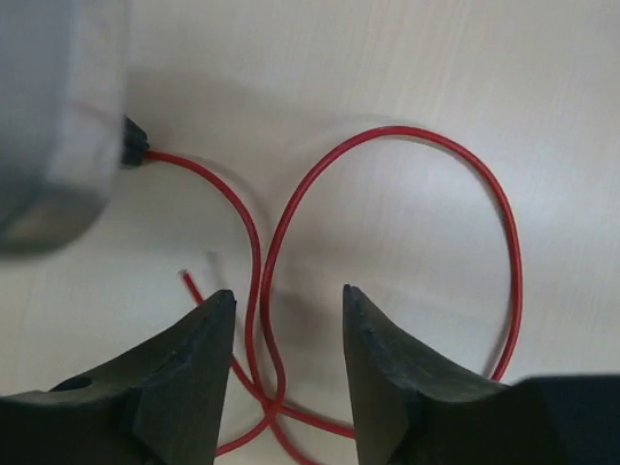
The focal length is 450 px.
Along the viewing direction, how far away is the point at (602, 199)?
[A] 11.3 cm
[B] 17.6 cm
[B] 17.6 cm
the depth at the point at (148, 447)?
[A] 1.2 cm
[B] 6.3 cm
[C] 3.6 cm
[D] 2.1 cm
[B] 6.3 cm
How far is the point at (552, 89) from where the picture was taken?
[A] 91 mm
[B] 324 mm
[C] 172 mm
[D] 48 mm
[C] 172 mm
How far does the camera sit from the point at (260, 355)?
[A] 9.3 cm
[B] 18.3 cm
[B] 18.3 cm
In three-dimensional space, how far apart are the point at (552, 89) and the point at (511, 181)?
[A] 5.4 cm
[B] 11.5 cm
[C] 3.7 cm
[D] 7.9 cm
[C] 3.7 cm
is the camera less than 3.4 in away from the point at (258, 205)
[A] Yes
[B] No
[B] No
